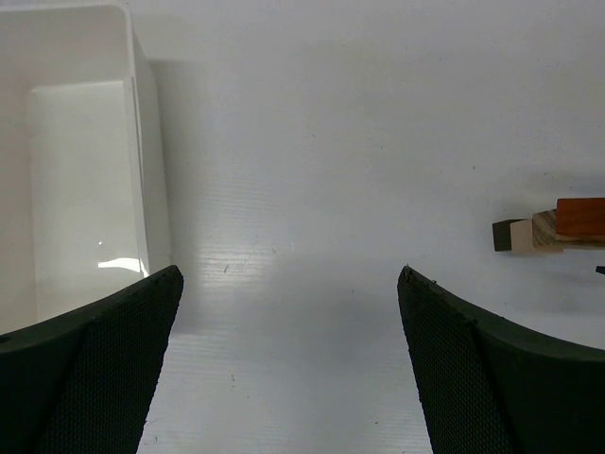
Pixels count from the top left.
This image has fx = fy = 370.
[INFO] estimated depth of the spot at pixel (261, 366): 35.3 centimetres
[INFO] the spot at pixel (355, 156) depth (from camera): 38.7 centimetres
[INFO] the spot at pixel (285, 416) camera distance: 34.9 centimetres
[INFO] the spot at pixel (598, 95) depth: 41.9 centimetres
